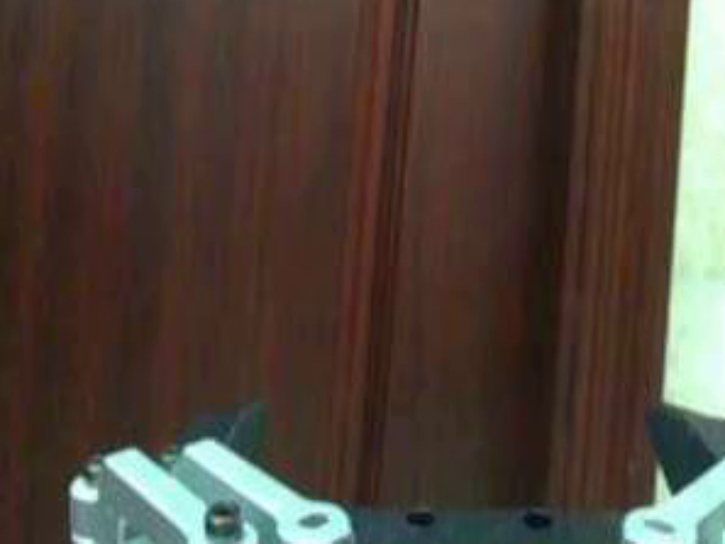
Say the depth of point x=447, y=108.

647 mm from the camera.

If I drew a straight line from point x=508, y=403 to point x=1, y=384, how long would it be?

approx 402 mm

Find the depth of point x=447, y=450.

Point x=447, y=450 sits about 662 mm away.

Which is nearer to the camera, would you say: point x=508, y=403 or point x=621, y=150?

The nearer one is point x=621, y=150.

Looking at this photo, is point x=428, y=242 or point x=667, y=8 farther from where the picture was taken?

My answer is point x=428, y=242.

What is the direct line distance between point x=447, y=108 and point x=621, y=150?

Looks like 157 mm.

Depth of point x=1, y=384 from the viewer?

Looks like 652 mm.

